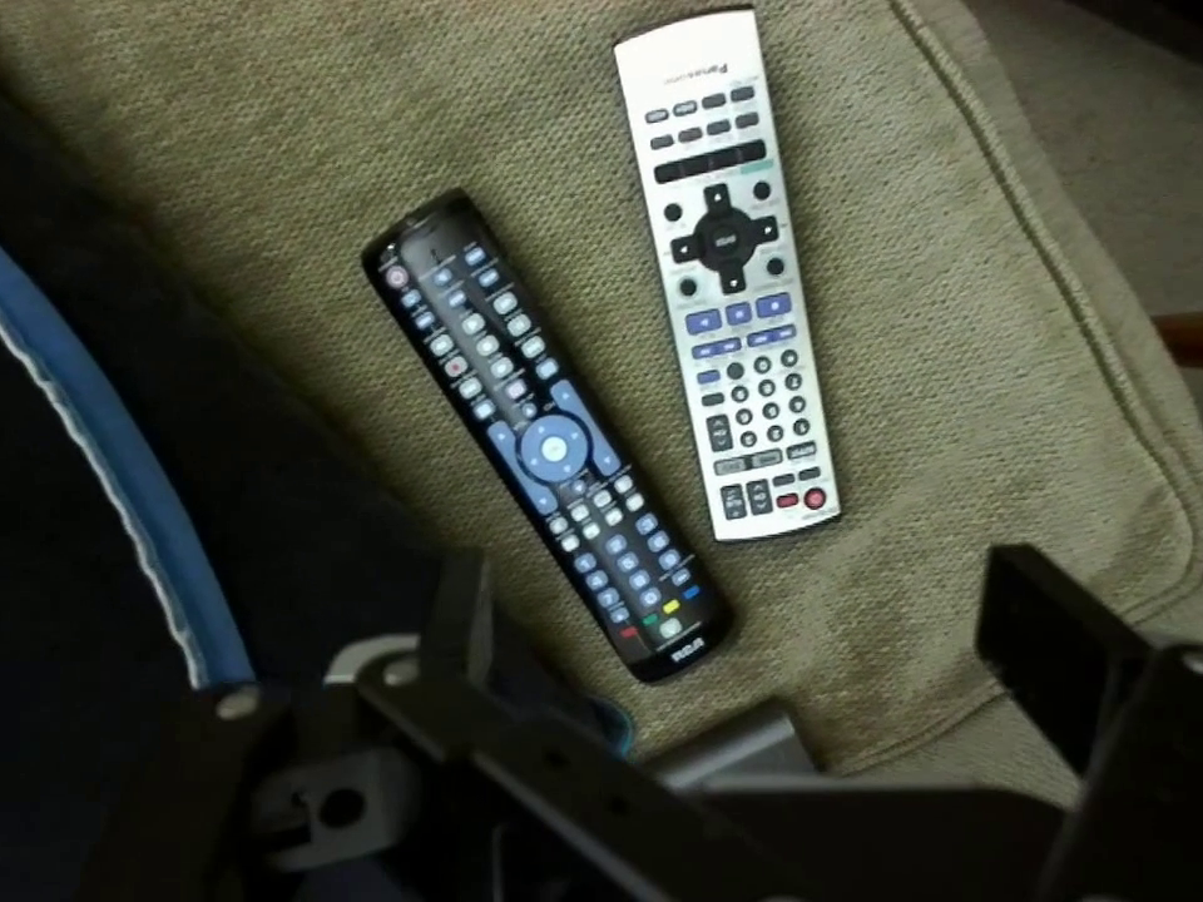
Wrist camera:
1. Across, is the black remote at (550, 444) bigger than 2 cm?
yes
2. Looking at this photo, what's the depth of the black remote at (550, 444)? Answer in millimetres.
approximately 341 mm
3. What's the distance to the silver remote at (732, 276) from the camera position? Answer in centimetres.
approximately 33.6 cm
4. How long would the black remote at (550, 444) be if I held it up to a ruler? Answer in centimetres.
approximately 20.3 cm
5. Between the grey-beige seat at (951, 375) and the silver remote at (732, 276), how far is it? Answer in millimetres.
approximately 99 mm
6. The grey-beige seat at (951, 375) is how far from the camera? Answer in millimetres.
approximately 359 mm
